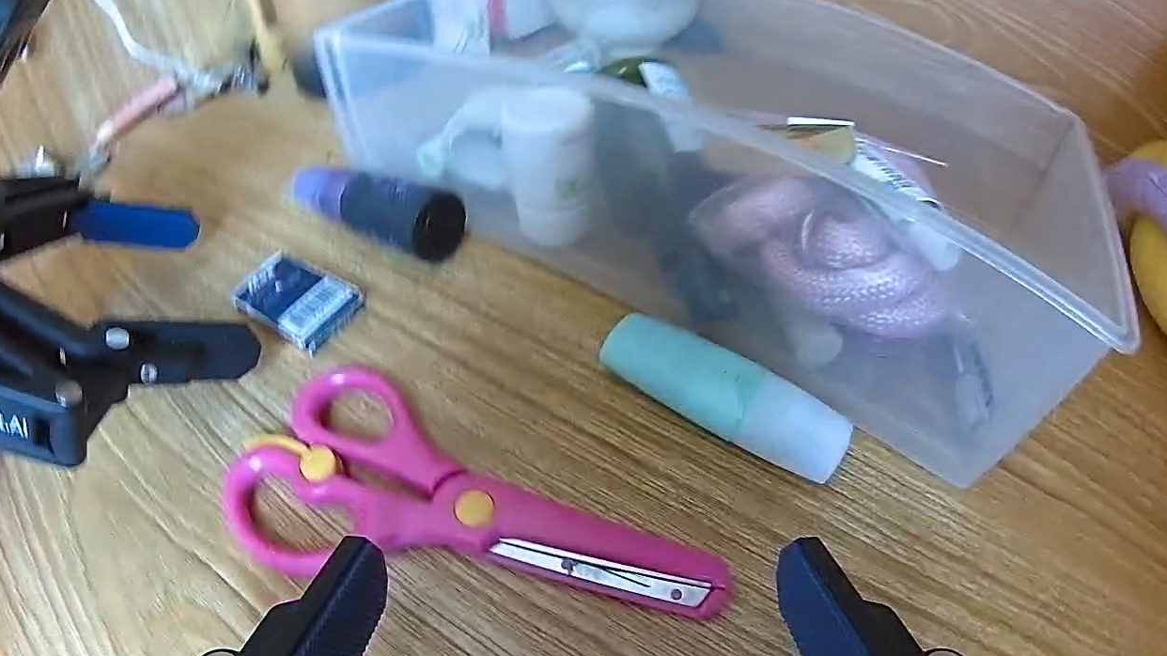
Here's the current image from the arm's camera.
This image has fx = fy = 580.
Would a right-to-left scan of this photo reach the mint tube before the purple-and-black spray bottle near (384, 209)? yes
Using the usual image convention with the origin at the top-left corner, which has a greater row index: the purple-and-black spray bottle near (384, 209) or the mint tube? the mint tube
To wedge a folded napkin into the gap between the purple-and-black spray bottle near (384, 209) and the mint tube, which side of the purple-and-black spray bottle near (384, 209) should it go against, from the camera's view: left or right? right
